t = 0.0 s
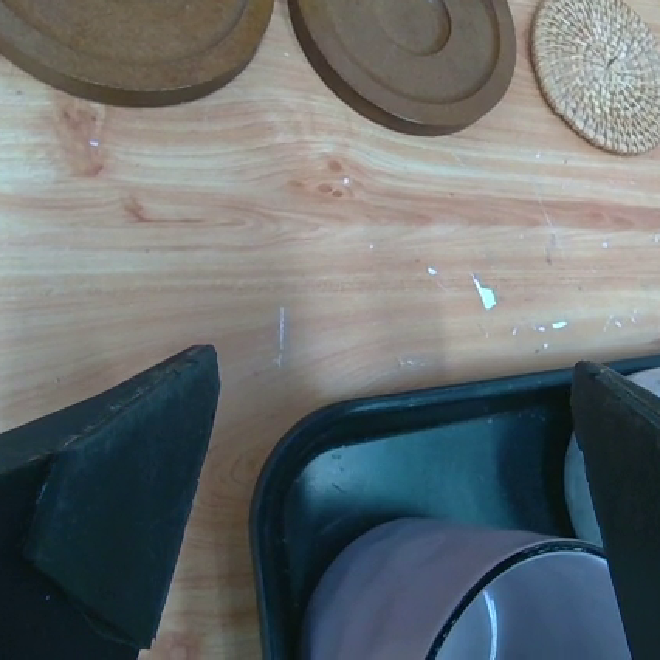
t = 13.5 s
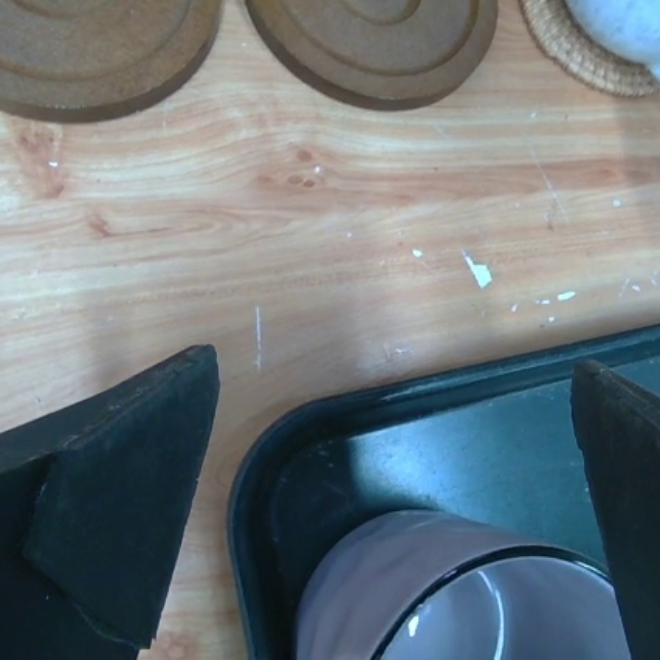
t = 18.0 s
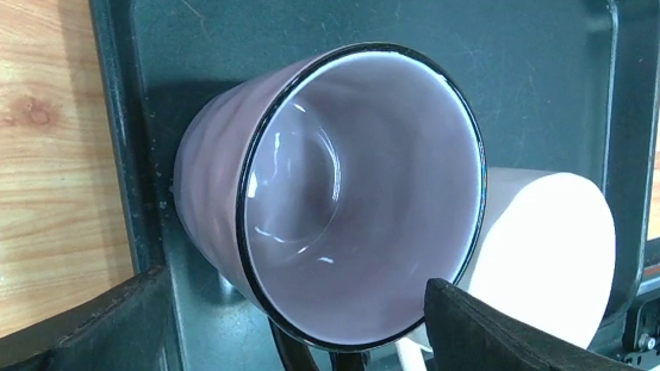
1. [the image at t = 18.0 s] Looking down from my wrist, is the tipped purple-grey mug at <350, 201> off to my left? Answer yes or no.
No
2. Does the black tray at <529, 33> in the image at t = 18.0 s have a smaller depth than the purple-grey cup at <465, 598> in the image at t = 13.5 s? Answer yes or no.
No
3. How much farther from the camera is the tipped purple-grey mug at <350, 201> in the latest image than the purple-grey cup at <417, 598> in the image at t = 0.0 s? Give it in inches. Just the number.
2
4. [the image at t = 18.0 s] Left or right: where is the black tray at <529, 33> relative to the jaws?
right
